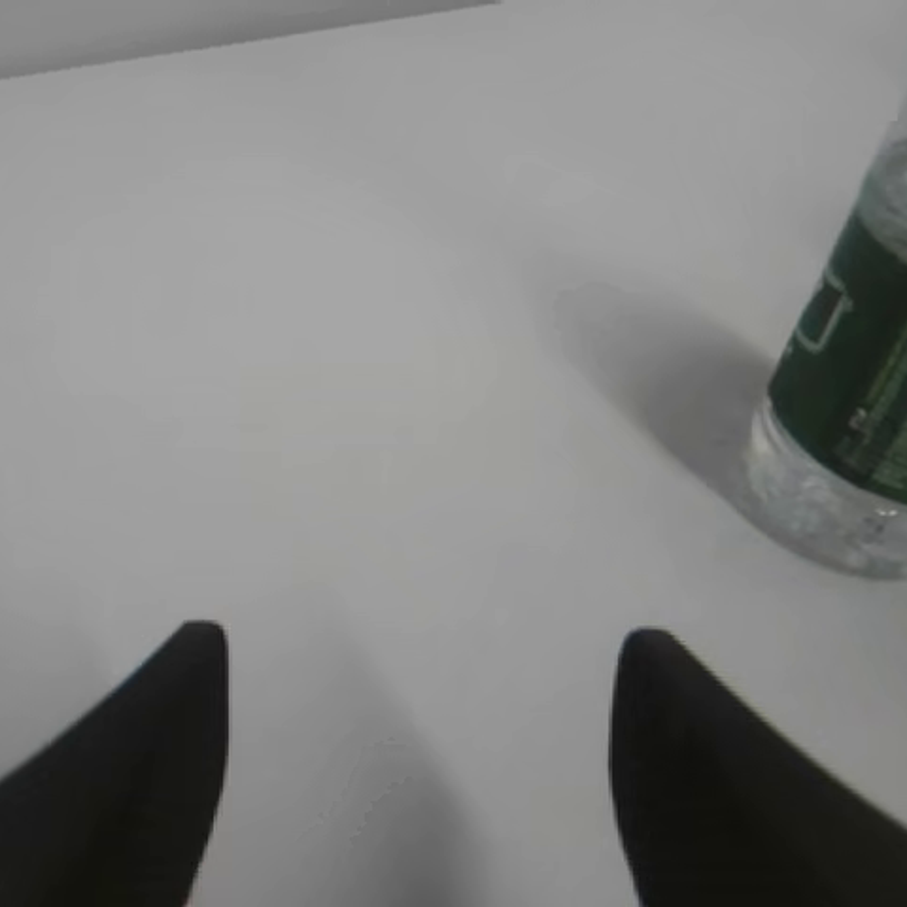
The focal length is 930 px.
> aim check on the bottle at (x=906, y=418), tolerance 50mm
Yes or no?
no
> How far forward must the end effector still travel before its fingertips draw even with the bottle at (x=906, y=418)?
80mm
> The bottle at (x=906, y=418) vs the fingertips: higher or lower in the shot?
higher
